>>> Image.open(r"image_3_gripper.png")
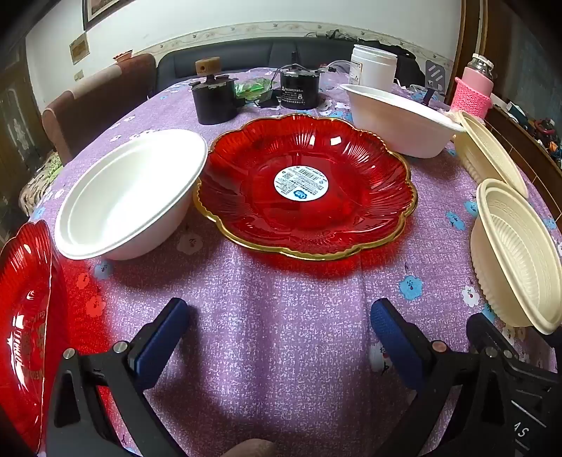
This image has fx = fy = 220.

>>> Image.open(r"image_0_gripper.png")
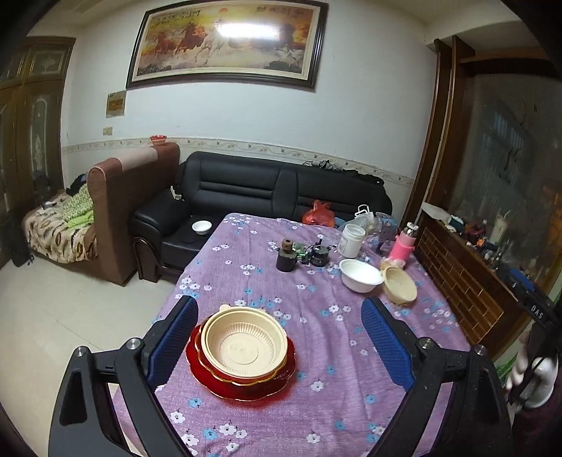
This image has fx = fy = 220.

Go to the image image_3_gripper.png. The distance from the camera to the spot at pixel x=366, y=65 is 0.253 m.
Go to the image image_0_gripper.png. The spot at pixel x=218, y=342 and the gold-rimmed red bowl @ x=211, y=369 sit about 0.070 m from each other.
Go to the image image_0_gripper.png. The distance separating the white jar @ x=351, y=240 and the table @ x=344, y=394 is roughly 0.535 m.
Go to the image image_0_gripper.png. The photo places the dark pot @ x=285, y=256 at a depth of 0.649 m.
